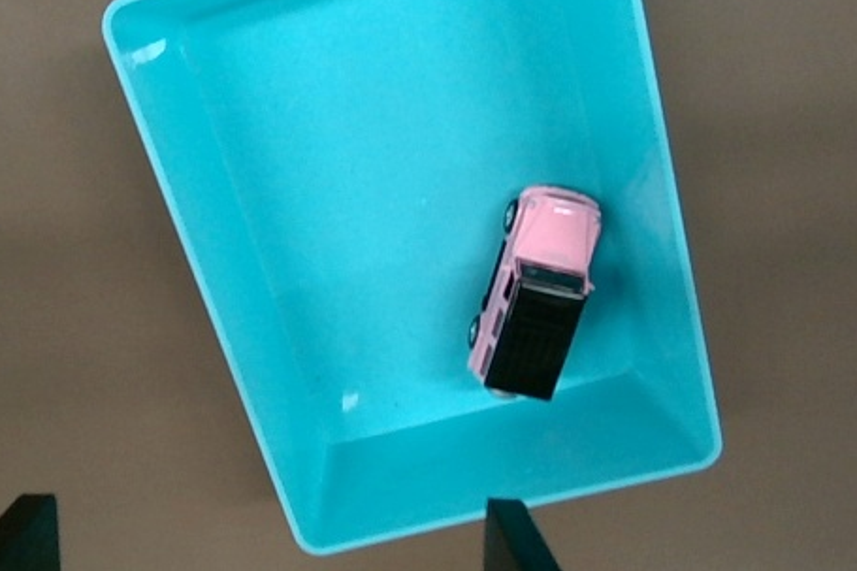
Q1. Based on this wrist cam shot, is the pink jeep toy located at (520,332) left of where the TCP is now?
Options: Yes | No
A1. No

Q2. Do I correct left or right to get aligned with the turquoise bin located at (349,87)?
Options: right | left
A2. right

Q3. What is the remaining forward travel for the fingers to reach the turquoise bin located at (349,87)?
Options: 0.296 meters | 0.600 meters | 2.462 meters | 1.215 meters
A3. 0.296 meters

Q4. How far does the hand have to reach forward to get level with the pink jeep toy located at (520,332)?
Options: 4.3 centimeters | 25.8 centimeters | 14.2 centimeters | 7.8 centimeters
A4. 25.8 centimeters

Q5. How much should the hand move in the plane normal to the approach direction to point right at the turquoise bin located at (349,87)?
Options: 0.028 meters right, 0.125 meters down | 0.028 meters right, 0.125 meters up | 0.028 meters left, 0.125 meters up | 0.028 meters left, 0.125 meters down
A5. 0.028 meters right, 0.125 meters up

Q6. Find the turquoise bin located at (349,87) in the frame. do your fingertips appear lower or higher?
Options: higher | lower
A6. lower

